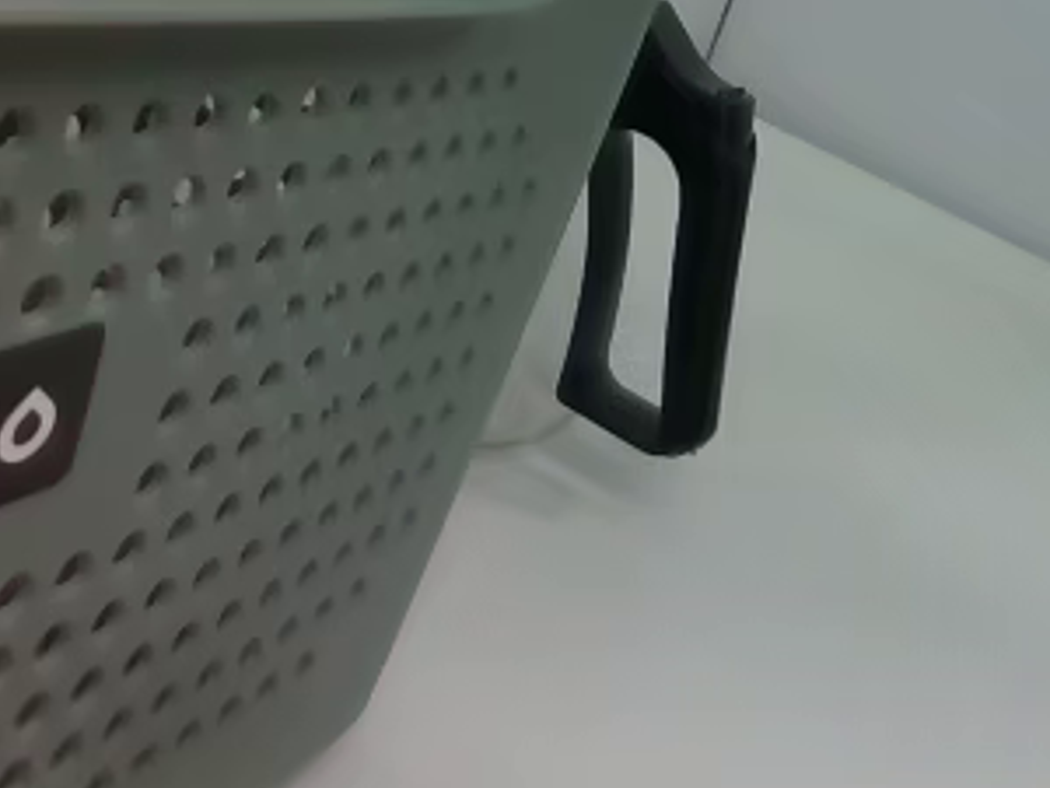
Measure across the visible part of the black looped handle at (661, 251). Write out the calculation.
Real size ≈ 10.0 cm
Edge pixels: (631, 447), (692, 49)
Apparent size = √((692 - 631)² + (447 - 49)²) = 403 px
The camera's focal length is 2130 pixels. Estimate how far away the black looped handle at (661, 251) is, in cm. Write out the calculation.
Depth = focal length × real size / apparent size = 2130 × 10.0 / 403 = 52.9 cm
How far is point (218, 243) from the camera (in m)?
0.259
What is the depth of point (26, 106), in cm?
21.5
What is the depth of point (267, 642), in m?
0.325
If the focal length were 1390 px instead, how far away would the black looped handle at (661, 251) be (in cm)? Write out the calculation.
Depth = focal length × real size / apparent size = 1390 × 10.0 / 403 = 34.5 cm
